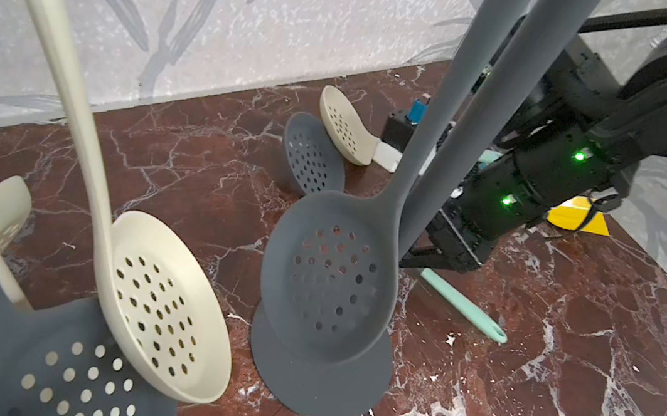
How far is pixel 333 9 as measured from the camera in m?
0.638

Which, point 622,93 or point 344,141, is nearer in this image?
point 622,93

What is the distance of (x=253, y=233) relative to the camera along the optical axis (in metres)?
0.443

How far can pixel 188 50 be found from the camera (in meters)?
0.538

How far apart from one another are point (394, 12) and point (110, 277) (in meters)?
0.656

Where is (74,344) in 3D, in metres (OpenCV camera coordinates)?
(-0.118, 0.058, 0.175)

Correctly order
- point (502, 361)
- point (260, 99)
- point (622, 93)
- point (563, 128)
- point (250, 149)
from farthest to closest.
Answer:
point (260, 99) > point (250, 149) > point (502, 361) > point (563, 128) > point (622, 93)

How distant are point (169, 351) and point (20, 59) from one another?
38.5cm

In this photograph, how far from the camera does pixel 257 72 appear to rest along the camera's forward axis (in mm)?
626

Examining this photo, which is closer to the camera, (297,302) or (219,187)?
(297,302)

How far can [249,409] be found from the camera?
0.329 m

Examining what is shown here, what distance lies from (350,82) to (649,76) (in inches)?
17.37

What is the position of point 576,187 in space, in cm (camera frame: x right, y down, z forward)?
(17.9, -1.1, 33.8)

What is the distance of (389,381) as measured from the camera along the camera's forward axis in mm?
385

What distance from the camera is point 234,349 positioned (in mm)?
357

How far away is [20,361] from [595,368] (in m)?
0.550

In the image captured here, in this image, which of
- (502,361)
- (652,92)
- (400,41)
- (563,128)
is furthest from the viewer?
(400,41)

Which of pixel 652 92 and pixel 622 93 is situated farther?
pixel 622 93

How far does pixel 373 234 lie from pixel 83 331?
0.161 meters

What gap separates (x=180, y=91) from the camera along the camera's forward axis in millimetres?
561

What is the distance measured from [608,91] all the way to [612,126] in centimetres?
3.4

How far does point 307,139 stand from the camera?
0.506m

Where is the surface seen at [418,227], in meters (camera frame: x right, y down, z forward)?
(0.051, 0.013, 0.267)
